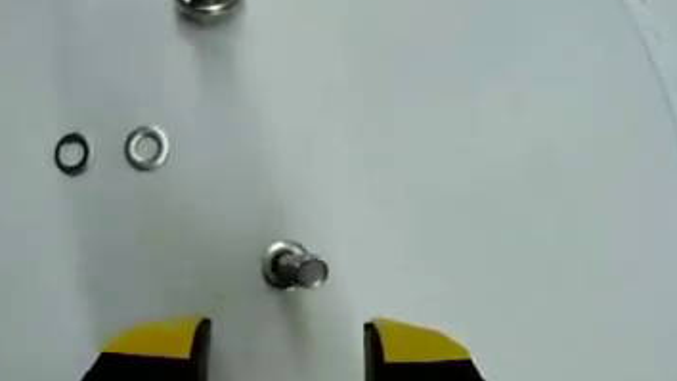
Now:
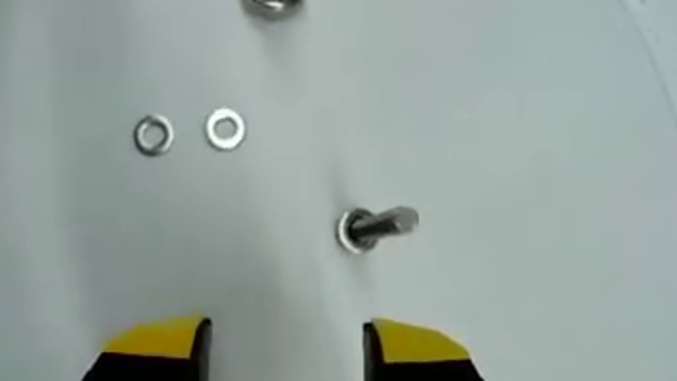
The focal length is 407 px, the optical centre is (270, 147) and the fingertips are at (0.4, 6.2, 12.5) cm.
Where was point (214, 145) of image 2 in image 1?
[136, 163]
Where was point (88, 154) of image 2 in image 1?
[13, 173]
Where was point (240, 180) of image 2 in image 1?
[166, 198]
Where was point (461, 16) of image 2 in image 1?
[434, 15]
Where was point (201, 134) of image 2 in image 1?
[122, 153]
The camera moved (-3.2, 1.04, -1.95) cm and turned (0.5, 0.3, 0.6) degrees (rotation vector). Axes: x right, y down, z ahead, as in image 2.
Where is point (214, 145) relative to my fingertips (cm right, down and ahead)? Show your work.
Same point in image 1: (136, 163)
Lens distortion: small
Without the rotation = (136, 163) rotated by (-0.5, -0.3, -0.6) degrees = (134, 168)
Shift in x = 134 − 214 = -80 px
Pixels from centre = 134 − 270 = -136 px
Depth = (focal length × move right − pixels from centre × move ahead) / shift = (407 × (-3.2) − (-136) × (-1.95)) / (-80) = (-1302.4 − 265.2) / (-80) = -1567.6 / (-80) = 19.6 cm
Right of the camera = (x − centre x) × depth / focal length = (214 − 270) × 19.6 / 407 = -2.7 cm
Down from the camera = (y − centre y) × depth / focal length = (145 − 147) × 19.6 / 407 = -0.1 cm
From the fingertips = (right, down, depth) − fingertips = (-2.7, -0.1, 19.6) − (0.4, 6.2, 12.5) = (-3.1, -6.3, 7.1) cm
Would closing now pinch that exact spot? no
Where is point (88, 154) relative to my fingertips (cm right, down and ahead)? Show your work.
Same point in image 1: (13, 173)
Lens distortion: too large to triangulate
Depth ≈ 18.0 cm
Right of the camera ≈ -8.6 cm
Down from the camera ≈ 0.3 cm
From the fingertips = (right, down, depth) − fingertips = (-8.6, 0.3, 18.0) − (0.4, 6.2, 12.5) = (-9.0, -5.9, 5.5) cm
Would closing now pinch that exact spot? no
